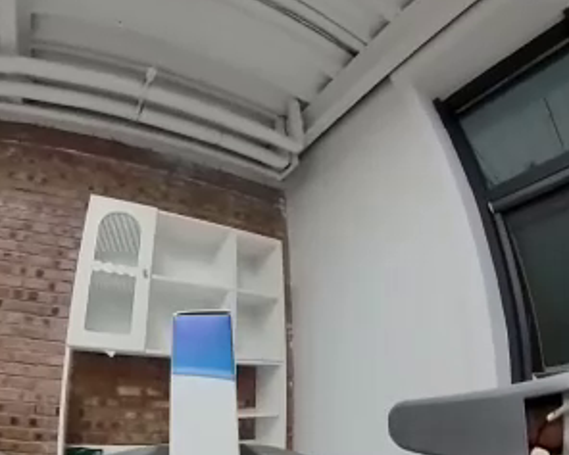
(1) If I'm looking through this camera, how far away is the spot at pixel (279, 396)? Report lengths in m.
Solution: 1.27 meters.
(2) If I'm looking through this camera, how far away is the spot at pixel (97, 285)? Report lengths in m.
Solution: 0.95 meters.
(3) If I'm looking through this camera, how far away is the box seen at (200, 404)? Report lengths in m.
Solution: 0.08 meters.
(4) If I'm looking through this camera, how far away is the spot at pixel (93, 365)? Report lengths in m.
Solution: 1.02 meters.
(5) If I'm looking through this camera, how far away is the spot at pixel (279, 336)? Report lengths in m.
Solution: 1.40 meters.
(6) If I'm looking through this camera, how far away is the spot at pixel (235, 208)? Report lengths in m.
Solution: 1.98 meters.
